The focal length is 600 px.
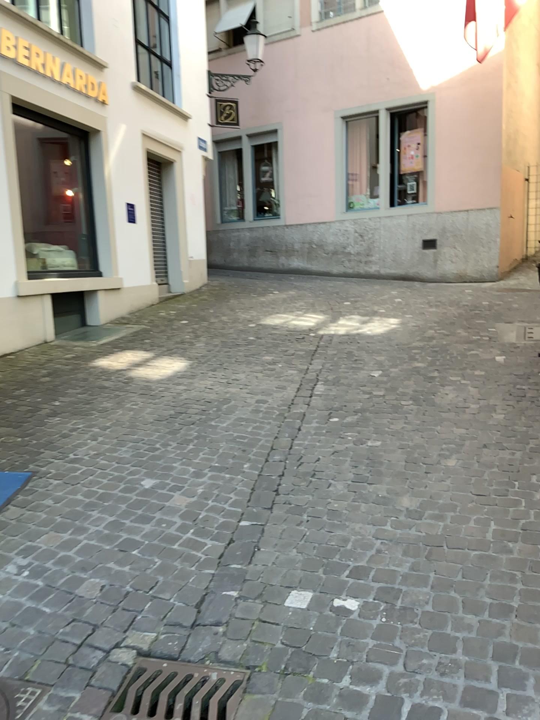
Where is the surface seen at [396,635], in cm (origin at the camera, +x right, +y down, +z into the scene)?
(41, 92, 198)

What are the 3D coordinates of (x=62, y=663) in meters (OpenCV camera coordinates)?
(-0.69, 1.01, 1.98)

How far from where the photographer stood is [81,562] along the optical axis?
2518mm

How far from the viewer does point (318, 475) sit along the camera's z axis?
328cm

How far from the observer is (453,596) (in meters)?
2.14

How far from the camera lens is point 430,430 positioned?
3.75 m

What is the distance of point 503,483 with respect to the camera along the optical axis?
295 cm

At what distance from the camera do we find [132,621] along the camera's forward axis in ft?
7.13

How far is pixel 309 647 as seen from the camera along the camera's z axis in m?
1.98

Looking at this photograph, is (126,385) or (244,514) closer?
(244,514)

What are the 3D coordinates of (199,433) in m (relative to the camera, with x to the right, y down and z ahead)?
(-0.47, 0.50, 3.96)

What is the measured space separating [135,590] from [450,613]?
1.18 m

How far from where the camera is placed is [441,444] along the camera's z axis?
3514 millimetres

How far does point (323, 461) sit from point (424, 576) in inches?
48.6

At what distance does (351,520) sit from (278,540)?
1.17 ft

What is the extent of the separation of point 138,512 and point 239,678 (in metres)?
1.20

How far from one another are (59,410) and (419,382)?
9.02 feet

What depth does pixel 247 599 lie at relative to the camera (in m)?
2.26

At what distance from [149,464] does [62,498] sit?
0.55 meters
